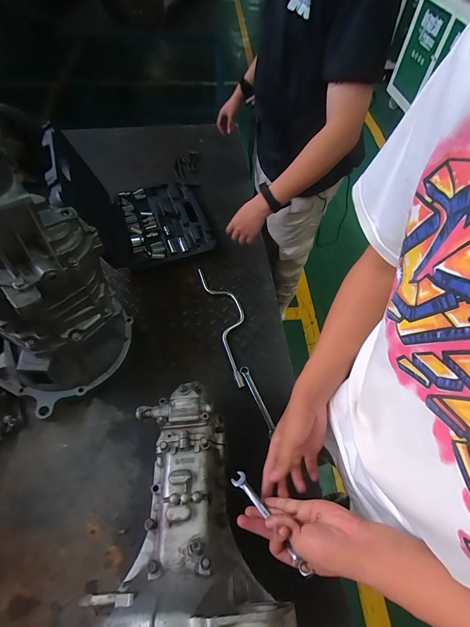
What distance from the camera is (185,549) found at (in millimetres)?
434

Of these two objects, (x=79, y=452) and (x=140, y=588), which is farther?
(x=79, y=452)

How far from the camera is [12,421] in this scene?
660mm

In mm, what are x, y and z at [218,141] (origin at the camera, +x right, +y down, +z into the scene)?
(-67, -716, 1260)

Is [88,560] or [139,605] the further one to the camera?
[88,560]

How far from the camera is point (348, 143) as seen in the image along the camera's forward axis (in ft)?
2.219

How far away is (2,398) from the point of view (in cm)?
68.2

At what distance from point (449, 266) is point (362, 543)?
0.330 meters

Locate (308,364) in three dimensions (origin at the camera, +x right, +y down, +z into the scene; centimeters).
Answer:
(11.8, 8.2, 48.4)

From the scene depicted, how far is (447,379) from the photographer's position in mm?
254

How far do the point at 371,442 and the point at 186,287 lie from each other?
67.1cm

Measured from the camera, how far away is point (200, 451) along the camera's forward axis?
517 millimetres

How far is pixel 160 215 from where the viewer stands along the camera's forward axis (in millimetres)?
1005

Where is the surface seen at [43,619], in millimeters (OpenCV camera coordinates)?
(-336, 538, 531)

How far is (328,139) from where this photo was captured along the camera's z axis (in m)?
0.675

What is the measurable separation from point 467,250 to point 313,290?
1453mm

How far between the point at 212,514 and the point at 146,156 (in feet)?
4.353

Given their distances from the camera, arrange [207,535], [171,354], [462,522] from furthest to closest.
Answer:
[171,354], [207,535], [462,522]

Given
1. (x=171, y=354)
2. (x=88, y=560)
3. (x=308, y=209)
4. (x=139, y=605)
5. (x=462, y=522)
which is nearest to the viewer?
(x=462, y=522)

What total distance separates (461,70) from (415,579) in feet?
1.506

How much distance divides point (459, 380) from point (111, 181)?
122.1 cm

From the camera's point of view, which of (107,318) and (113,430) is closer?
(107,318)

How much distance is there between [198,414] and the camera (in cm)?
53.2
